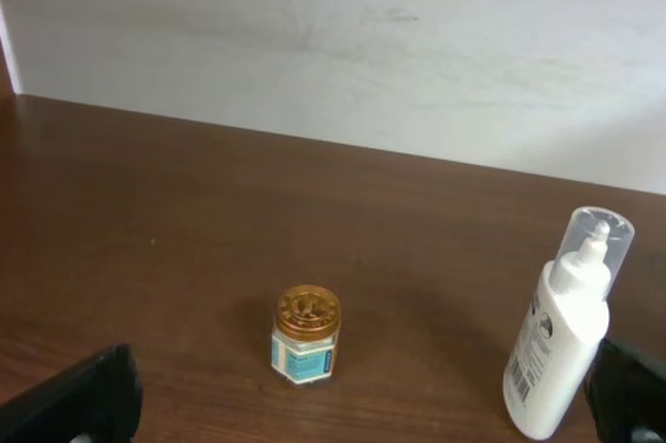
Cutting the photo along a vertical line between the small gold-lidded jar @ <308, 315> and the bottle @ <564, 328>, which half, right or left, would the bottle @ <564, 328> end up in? Right
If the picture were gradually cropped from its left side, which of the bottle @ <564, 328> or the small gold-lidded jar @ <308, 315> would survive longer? The bottle
